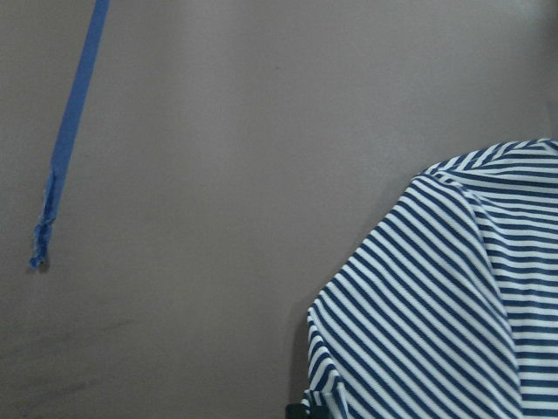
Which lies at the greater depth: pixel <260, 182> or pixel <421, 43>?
pixel <421, 43>
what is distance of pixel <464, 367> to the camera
roughly 19.2 centimetres
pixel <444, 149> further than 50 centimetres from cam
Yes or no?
no
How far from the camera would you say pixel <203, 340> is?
roughly 18.9 centimetres
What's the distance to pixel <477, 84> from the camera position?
roughly 28.3 centimetres
